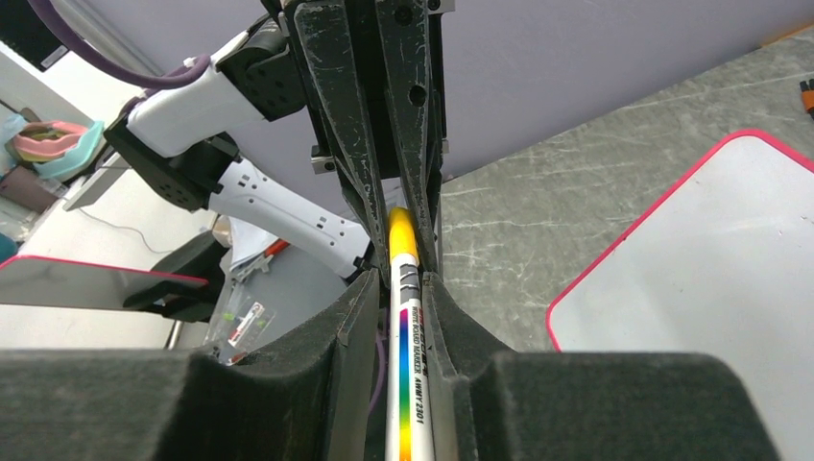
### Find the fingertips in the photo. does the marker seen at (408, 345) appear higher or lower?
The marker seen at (408, 345) is lower in the photo.

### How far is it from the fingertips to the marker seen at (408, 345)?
1.5 in in a straight line.

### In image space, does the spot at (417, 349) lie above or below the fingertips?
In the picture, the spot at (417, 349) is below the fingertips.

